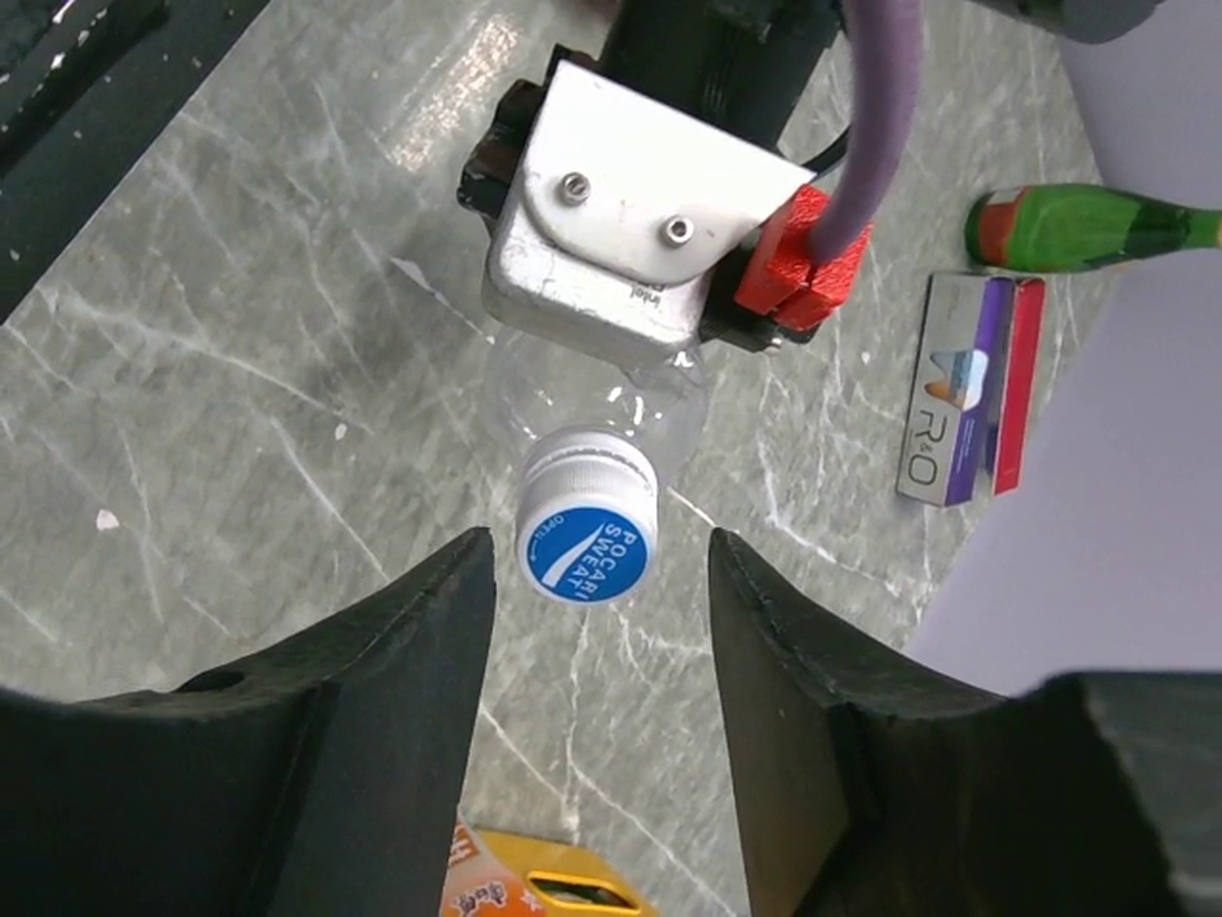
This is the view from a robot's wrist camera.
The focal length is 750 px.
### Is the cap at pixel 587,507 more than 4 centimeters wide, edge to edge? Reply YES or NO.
NO

